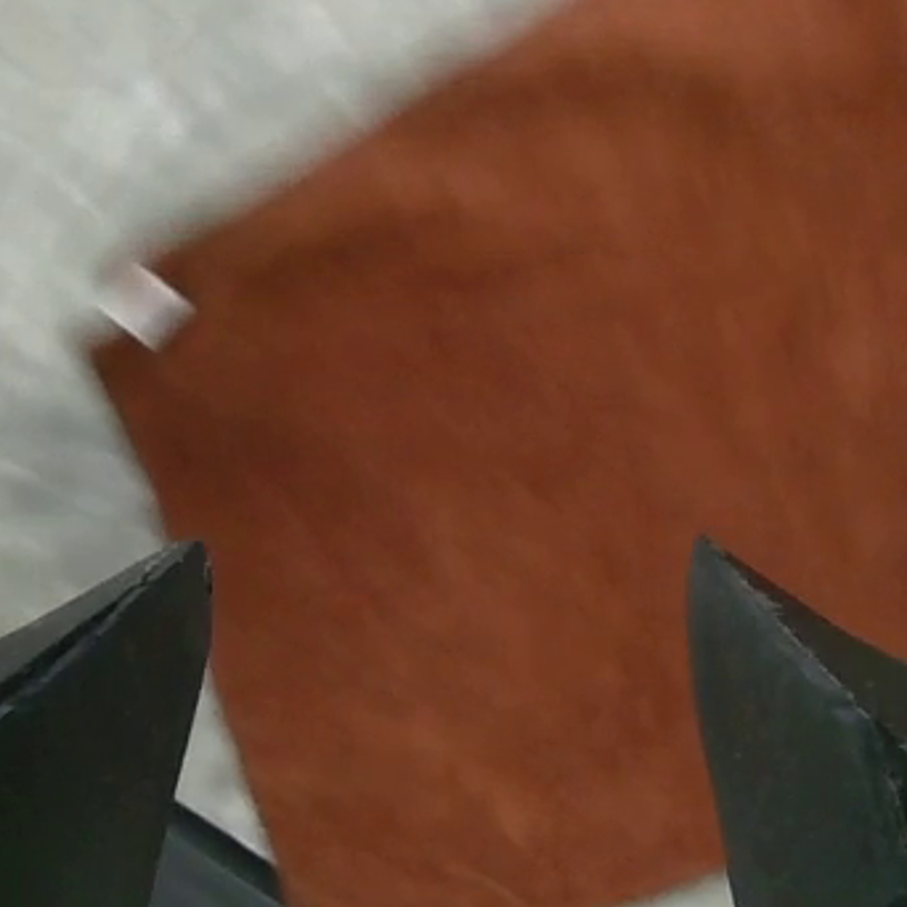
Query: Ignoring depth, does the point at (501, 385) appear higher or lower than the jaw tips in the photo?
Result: Higher.
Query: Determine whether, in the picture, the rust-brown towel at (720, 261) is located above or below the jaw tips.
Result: Above.
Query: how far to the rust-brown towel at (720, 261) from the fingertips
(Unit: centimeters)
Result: 21.3 centimeters.
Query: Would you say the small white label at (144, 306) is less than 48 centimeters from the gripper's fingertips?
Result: Yes.
